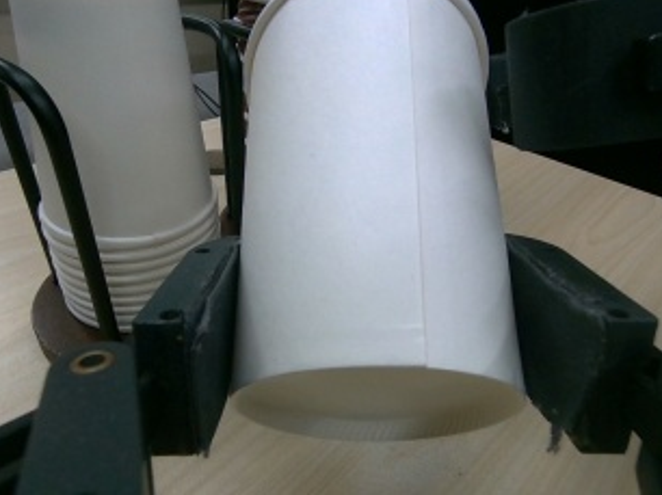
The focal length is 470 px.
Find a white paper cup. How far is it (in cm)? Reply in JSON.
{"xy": [375, 346], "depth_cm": 6.9}
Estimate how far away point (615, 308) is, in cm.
6.8
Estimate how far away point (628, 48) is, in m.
0.072
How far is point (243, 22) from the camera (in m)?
0.214
